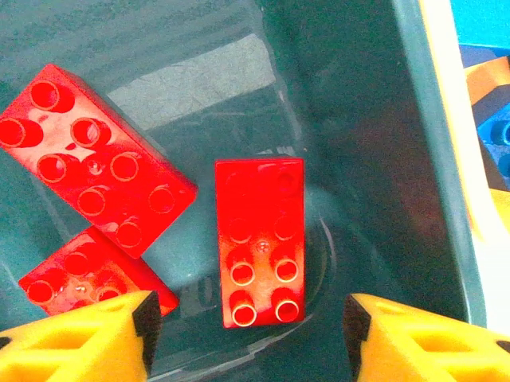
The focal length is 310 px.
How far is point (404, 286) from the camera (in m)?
0.098
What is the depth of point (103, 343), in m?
0.062
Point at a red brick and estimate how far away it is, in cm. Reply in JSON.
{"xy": [259, 239], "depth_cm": 11.2}
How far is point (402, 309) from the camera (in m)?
0.078
